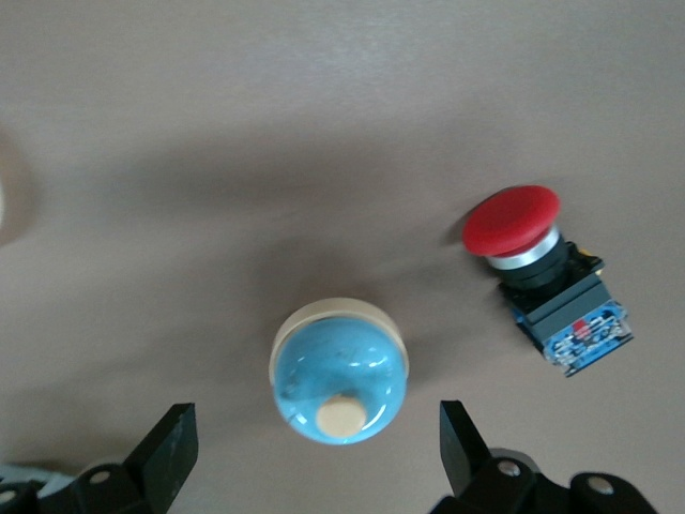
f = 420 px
the spot at pixel (84, 332) camera distance ... 7.4 inches
deeper of the red push button at (535, 272) and the spot at pixel (255, 237) ... The spot at pixel (255, 237)
line length the bell at (338, 368) to the spot at pixel (485, 462) ... 2.6 inches
the bell at (338, 368) z-depth ... 6.5 inches
the red push button at (535, 272) distance from the spot at pixel (225, 165) ... 5.0 inches
